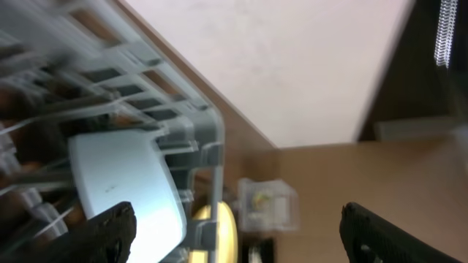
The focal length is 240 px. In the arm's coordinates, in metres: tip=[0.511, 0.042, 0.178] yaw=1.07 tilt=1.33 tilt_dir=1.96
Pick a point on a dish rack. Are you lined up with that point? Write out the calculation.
Dish rack: pixel (99, 83)
Where the gripper would land if lowered straight down: left of the image
Offset right in the image ~ 0.041 m
Offset up in the image ~ 0.127 m
Image right, in the arm's axes = (cos(yaw), sin(yaw)) = (cos(1.07), sin(1.07)) = (0.480, 0.877)
Image up, in the arm's axes = (-sin(yaw), cos(yaw)) = (-0.877, 0.480)
Move = offset right * image right + offset up * image up = 0.041 * (0.480, 0.877) + 0.127 * (-0.877, 0.480) = (-0.092, 0.097) m
Target = tip + move = (0.511, 0.042) + (-0.092, 0.097) = (0.419, 0.139) m
Length of the move = sqrt((-0.092)**2 + 0.097**2) = 0.134 m
Lined up (within 0.02 m)? 0.134 >= 0.02, so no
